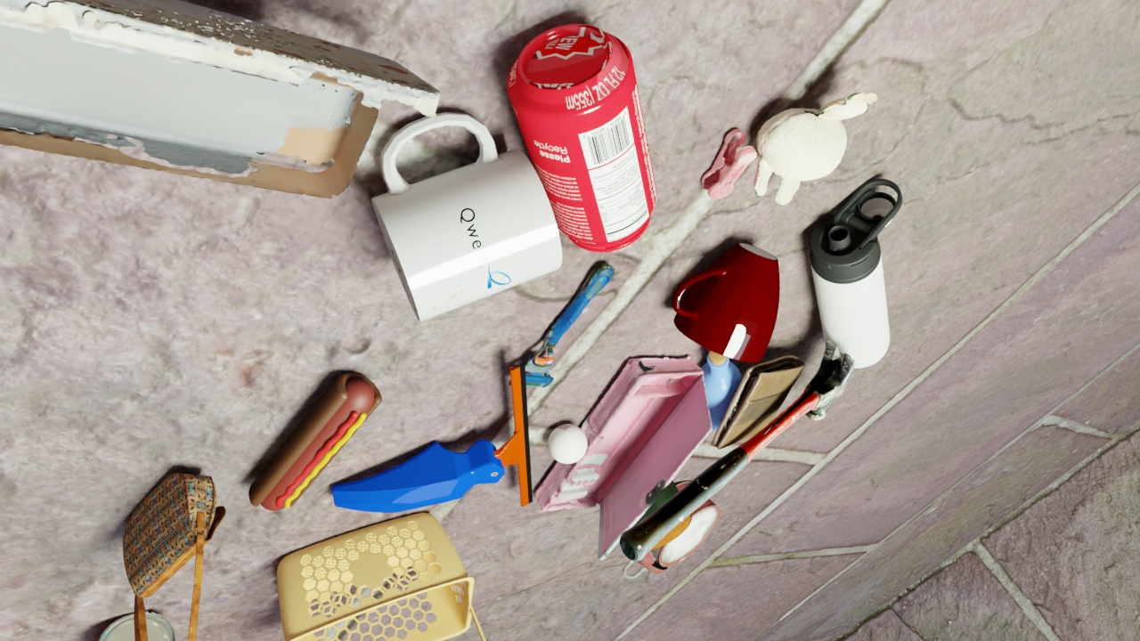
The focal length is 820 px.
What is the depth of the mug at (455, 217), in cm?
51.7
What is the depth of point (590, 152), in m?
0.48
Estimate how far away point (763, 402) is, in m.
0.87
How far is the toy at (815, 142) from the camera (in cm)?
63.2
